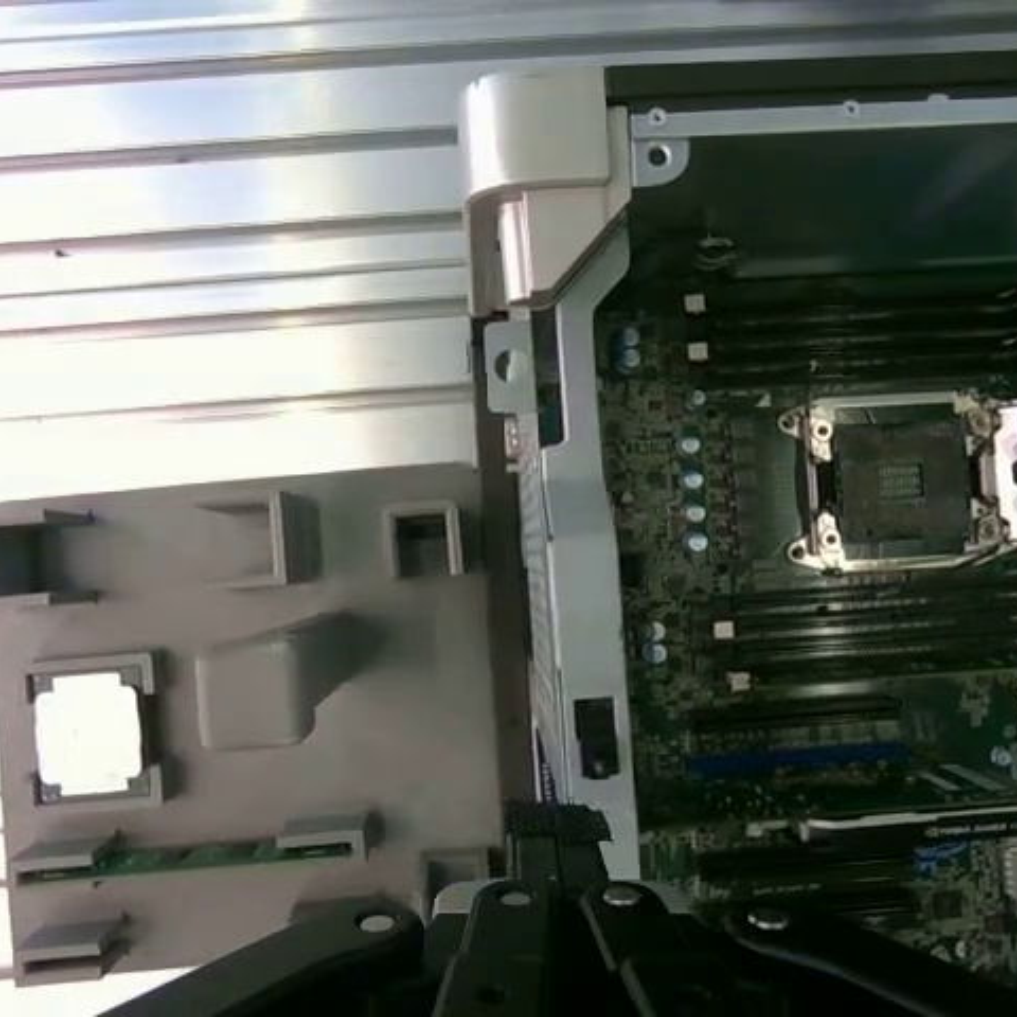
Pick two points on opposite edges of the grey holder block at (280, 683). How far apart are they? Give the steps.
Real size ≈ 3.1 cm
Edges: (266, 632), (297, 742)
Size in pixels = √((297 − 266)² + (742 − 632)²) = 114 px
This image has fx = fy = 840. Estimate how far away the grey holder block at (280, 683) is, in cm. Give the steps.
Depth = focal length × real size ÷ size in pixels = 840 × 3.1 ÷ 114 = 22.8 cm
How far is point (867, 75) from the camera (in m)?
0.212
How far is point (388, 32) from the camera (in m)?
0.381
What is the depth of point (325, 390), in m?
0.374
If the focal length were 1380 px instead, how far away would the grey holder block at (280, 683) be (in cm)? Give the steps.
Depth = focal length × real size ÷ size in pixels = 1380 × 3.1 ÷ 114 = 37.5 cm
